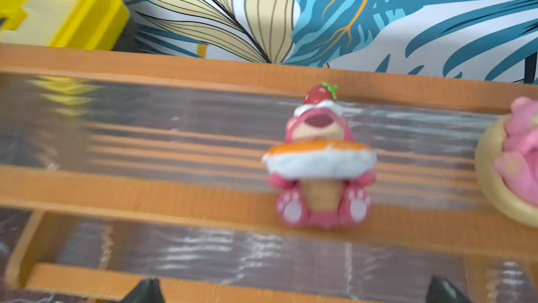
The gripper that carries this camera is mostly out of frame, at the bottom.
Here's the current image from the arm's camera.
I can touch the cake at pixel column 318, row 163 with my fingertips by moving 1 centimetre right, 1 centimetre up and 5 centimetres forward.
